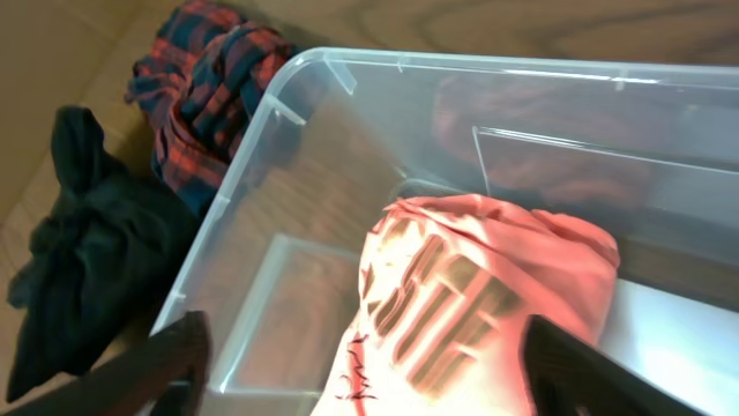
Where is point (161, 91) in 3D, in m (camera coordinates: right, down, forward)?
(-0.235, -0.131, 0.427)

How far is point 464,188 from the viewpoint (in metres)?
0.25

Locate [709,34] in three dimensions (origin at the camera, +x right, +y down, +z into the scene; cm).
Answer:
(20.9, -10.5, 22.7)

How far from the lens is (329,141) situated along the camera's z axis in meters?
0.21

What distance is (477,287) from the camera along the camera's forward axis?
0.19 meters

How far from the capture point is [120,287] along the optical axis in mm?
330

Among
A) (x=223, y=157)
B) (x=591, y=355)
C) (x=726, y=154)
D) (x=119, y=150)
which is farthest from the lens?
(x=119, y=150)

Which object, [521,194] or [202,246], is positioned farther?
[521,194]

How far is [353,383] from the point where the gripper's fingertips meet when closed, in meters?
0.13

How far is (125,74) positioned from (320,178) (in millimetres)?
569

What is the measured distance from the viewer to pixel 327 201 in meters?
0.23

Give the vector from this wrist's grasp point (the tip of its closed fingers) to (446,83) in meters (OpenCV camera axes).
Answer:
(0.033, -0.085, 0.058)

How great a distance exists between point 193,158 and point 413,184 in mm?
209

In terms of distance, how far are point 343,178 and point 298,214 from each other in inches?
1.45

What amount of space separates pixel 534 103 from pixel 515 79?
1.5 cm

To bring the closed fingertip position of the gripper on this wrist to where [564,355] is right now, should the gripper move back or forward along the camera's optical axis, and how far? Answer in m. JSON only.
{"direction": "back", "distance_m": 0.018}

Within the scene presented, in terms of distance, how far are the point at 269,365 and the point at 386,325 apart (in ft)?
0.24

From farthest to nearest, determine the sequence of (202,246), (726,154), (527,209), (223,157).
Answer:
(223,157), (527,209), (202,246), (726,154)

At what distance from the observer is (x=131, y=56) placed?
0.62 meters

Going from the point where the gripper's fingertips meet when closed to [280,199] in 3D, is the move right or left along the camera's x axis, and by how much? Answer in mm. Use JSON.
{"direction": "left", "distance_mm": 46}

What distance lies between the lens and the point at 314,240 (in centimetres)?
22.7

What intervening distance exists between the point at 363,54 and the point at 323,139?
56mm

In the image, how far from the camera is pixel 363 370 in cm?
21.2

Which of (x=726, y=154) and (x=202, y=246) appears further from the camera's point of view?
(x=202, y=246)

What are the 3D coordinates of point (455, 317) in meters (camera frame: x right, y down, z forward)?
(0.046, 0.057, 0.192)

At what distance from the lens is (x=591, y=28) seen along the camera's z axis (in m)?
0.26
